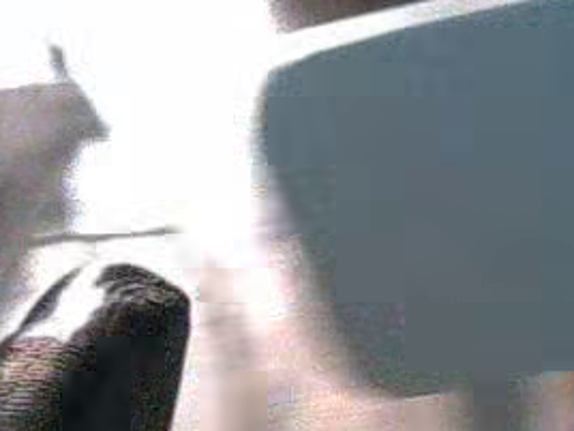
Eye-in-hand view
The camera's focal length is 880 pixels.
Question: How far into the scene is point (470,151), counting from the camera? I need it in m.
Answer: approximately 0.36 m

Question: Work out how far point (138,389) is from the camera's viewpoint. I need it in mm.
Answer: approximately 88 mm

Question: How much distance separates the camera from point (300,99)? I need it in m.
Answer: approximately 0.35 m

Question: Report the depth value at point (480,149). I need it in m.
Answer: approximately 0.36 m

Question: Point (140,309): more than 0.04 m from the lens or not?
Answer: yes

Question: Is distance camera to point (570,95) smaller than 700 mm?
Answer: yes

